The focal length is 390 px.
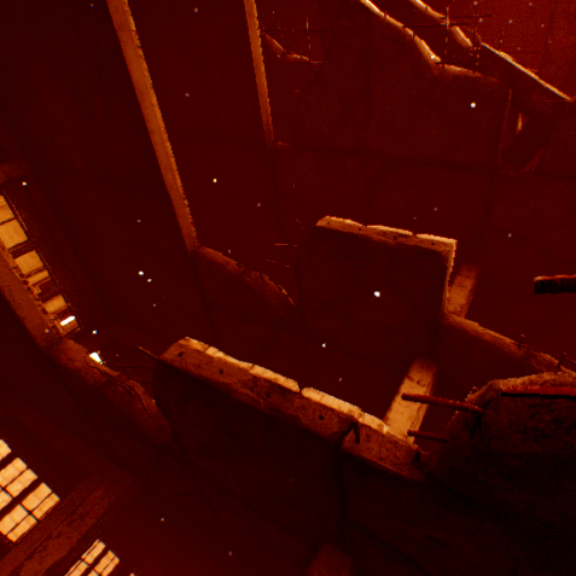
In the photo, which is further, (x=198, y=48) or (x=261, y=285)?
(x=198, y=48)

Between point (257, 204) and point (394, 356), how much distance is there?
5.86 m

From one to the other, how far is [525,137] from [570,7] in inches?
227

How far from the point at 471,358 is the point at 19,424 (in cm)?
1177

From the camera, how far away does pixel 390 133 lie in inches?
290

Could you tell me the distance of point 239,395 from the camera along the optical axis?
11.4ft

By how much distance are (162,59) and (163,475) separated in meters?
9.14

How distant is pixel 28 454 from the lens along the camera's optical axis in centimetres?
1167

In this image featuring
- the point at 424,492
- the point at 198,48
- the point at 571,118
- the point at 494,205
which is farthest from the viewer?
the point at 198,48

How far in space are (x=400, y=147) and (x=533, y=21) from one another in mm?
9148

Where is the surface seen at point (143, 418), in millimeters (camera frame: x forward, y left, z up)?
(5534, 1951, -1788)

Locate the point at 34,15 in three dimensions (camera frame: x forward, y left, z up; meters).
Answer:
(6.72, 4.06, 4.43)

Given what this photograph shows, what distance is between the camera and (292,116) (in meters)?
11.7

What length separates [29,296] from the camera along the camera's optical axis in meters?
5.88

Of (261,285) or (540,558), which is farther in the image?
(261,285)

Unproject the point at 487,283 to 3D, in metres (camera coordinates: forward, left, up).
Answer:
(7.84, -4.27, 0.10)

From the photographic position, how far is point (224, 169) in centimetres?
1047

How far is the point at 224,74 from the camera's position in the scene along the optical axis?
8821 mm

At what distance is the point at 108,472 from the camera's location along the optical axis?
27.3 ft

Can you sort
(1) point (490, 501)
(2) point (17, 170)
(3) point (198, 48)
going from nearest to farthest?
(1) point (490, 501), (3) point (198, 48), (2) point (17, 170)

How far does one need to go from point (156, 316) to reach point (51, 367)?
4117 millimetres

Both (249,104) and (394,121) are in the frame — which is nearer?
(394,121)

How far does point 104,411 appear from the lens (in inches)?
246
